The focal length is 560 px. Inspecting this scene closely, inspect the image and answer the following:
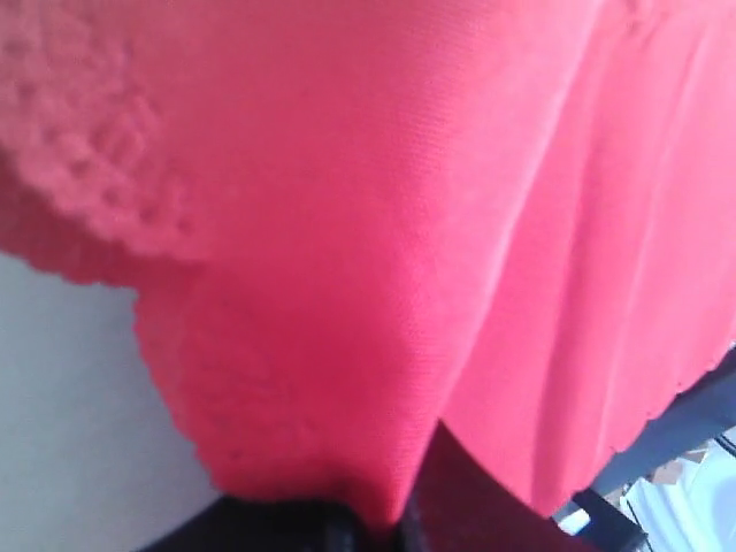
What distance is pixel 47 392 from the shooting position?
104 millimetres

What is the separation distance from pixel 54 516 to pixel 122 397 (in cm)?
2.9

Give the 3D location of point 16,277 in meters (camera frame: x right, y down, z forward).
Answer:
(-0.056, 0.004, 0.092)

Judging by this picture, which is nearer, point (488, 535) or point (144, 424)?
point (488, 535)

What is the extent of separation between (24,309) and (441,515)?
7.5 cm

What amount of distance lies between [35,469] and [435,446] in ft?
0.259

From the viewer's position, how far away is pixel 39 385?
10.3 centimetres

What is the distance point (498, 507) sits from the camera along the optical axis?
6.8cm

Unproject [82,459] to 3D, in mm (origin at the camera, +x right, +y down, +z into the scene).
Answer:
(-57, 42, 115)

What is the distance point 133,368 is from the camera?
113mm

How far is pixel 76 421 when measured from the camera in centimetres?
11.0

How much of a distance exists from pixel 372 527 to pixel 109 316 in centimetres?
6.3

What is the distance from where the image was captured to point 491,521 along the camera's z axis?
6.5cm

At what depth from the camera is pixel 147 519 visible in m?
0.132

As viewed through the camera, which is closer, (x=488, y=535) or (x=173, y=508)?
(x=488, y=535)

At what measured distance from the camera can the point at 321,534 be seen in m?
0.060

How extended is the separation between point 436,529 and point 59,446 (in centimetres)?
8.3

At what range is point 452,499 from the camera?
69mm

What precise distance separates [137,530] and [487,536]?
102 mm

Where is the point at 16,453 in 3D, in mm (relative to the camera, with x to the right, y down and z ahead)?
(-65, 38, 106)
